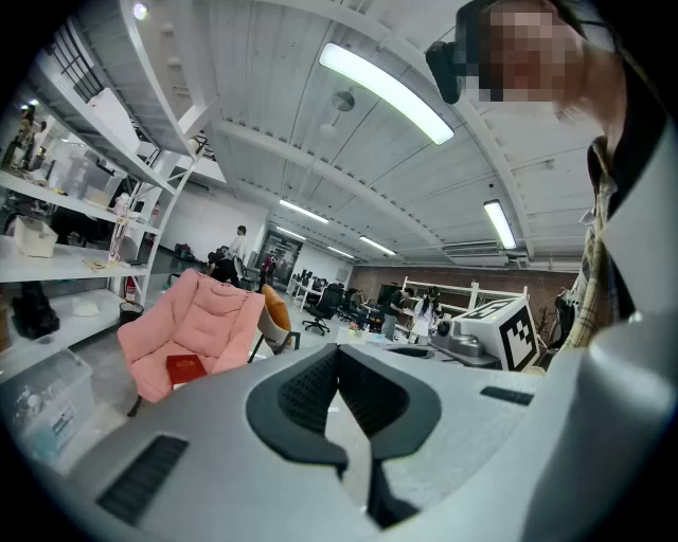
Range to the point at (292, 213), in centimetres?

roughly 458.0 cm

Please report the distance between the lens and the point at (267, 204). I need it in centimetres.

roughly 444.3 cm

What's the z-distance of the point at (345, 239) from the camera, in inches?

roughly 196.9 in

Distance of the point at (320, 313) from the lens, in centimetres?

roughly 351.1 cm

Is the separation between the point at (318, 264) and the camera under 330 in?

yes

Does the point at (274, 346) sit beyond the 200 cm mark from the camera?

no

